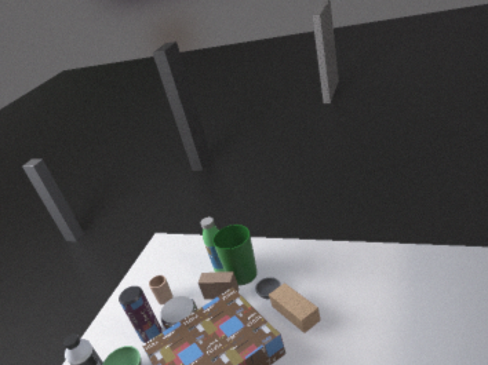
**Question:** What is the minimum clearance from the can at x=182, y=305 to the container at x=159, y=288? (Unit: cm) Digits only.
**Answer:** 2.3

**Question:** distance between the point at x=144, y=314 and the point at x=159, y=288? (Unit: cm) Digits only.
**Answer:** 10.7

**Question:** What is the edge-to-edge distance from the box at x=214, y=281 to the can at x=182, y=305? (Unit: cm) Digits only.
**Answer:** 2.8

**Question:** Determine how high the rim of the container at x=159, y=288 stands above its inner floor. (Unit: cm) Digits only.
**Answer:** 5.8

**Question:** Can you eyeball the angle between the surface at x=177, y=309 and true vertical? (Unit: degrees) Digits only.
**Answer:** 90

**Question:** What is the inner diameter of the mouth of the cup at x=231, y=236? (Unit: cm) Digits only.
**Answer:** 8.3

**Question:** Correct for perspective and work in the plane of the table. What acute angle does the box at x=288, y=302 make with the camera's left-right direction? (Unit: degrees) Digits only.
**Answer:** 53

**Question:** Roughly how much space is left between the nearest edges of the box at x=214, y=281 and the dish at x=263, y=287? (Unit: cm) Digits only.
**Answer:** 4.6

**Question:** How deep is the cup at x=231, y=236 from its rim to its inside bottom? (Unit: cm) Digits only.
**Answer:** 11.5

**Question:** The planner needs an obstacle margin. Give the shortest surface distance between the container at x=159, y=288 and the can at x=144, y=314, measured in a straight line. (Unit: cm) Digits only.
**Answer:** 5.7

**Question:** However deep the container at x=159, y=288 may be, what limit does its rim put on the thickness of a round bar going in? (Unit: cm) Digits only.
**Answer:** 3.8

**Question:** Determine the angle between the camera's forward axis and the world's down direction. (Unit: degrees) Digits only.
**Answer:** 59

